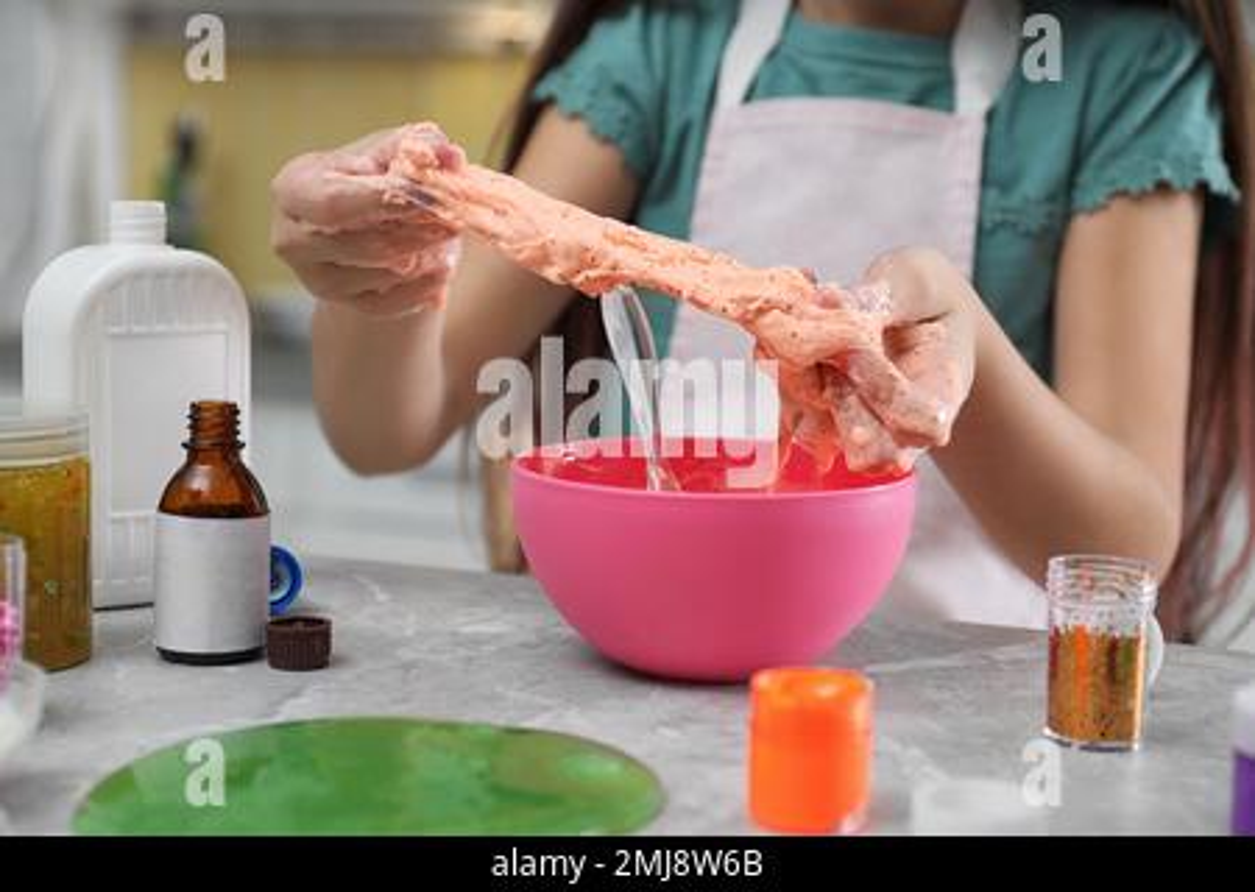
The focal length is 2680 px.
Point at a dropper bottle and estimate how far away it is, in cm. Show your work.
Pixel: (213, 547)
Edges: (210, 664), (216, 402)
Apparent size = √((216 − 210)² + (664 − 402)²) = 262 px
Physical size ≈ 11.8 cm
Depth = focal length × physical size / apparent size = 2680 × 11.8 / 262 = 120.7 cm
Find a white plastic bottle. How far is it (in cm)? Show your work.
Pixel: (132, 374)
Edges: (118, 606), (143, 202)
Apparent size = √((143 − 118)² + (606 − 202)²) = 405 px
Physical size ≈ 19.6 cm
Depth = focal length × physical size / apparent size = 2680 × 19.6 / 405 = 129.7 cm
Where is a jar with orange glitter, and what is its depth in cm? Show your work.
Pixel: (810, 751)
Edges: (810, 670), (810, 832)
Apparent size = 832 − 670 = 162 px
Physical size ≈ 6.1 cm
Depth = focal length × physical size / apparent size = 2680 × 6.1 / 162 = 100.9 cm
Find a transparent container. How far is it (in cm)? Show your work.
Pixel: (1100, 650)
Edges: (1097, 748), (1103, 558)
Apparent size = √((1103 − 1097)² + (748 − 558)²) = 190 px
Physical size ≈ 7.9 cm
Depth = focal length × physical size / apparent size = 2680 × 7.9 / 190 = 111.4 cm
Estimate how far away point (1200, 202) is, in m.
1.524
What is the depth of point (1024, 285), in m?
1.571
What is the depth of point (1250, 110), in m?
1.544
